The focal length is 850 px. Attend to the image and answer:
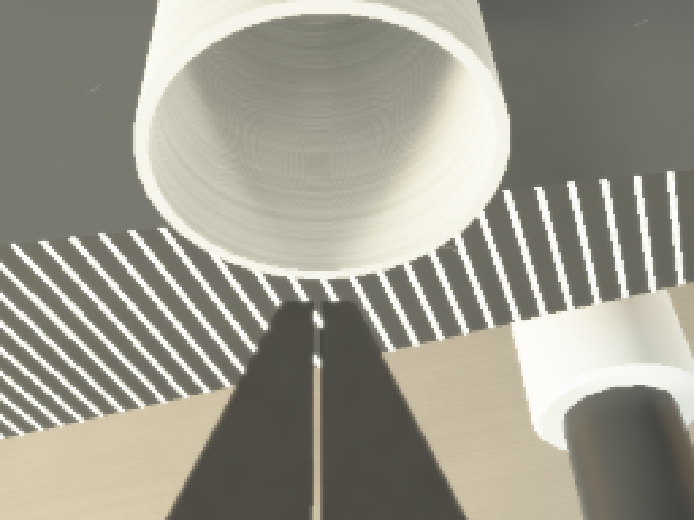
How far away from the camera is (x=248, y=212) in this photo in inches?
8.64

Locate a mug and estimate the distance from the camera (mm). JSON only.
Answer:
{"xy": [315, 93], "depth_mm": 260}

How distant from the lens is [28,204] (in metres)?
0.350

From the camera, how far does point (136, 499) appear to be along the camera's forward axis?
750mm

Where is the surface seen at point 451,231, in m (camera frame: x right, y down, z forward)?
(0.025, -0.007, 0.205)

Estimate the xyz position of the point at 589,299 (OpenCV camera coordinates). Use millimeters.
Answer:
(117, 19, 417)

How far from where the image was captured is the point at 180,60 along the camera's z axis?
163 millimetres

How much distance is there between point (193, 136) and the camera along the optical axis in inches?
8.57

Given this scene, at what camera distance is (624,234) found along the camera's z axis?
382 millimetres

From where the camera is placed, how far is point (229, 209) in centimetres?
21.6

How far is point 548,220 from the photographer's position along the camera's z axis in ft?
1.223
